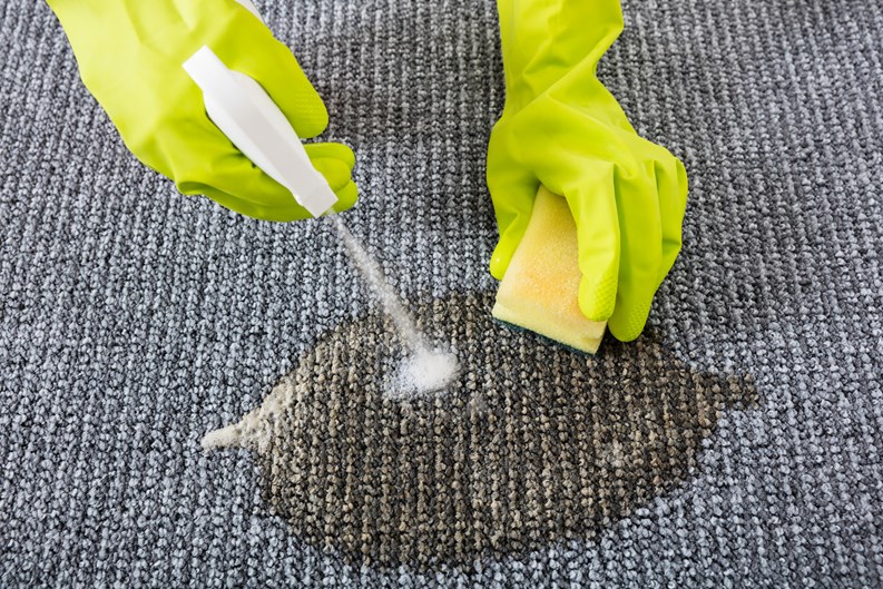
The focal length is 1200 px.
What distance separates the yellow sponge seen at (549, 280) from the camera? 654 mm
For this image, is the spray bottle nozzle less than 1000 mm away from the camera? yes
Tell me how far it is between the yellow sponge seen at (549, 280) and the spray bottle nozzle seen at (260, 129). 183 mm
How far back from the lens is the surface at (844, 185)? 717 mm
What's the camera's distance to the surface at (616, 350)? 674 mm
